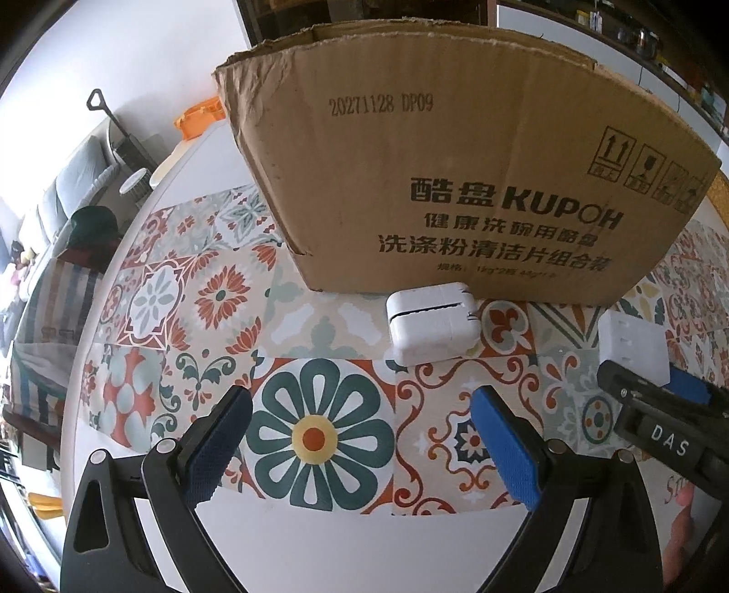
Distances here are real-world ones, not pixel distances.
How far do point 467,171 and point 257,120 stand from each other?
79mm

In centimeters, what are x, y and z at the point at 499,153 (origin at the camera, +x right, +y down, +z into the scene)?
(4.9, -5.6, 7.9)

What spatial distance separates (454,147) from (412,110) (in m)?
0.02

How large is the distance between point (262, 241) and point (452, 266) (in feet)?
0.53

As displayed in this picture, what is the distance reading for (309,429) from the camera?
0.15m

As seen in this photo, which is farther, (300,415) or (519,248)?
(300,415)

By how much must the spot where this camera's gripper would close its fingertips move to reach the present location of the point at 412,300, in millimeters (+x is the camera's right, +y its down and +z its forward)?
(24, -39, 1)

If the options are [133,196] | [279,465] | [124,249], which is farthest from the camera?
[133,196]

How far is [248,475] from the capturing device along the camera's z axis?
14.0 cm

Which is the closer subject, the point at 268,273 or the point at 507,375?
the point at 507,375

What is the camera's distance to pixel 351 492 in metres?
0.13

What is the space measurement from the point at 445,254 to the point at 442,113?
7.5 cm

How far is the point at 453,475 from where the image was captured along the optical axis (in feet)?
0.42

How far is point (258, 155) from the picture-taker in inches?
3.65

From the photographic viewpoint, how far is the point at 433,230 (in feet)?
0.40

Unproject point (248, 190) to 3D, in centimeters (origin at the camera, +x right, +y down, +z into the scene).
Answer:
(-12.4, -13.2, 27.1)

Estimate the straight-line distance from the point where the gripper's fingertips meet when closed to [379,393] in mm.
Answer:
30

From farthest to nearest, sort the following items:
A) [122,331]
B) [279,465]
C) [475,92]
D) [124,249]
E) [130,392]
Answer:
[124,249] → [122,331] → [130,392] → [279,465] → [475,92]

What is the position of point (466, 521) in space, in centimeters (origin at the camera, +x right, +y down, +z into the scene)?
(5.8, 11.6, 11.3)

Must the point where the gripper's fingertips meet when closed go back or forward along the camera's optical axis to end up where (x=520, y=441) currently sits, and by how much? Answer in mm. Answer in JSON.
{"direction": "back", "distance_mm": 62}

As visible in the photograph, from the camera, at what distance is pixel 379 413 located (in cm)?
15.0

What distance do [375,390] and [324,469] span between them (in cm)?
5.5

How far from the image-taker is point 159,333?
198mm

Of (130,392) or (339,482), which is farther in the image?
(130,392)

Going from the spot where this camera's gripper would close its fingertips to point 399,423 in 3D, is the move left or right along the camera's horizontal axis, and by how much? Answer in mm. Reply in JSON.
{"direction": "right", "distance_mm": 22}

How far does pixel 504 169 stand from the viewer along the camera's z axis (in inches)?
3.36

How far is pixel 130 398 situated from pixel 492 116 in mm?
297
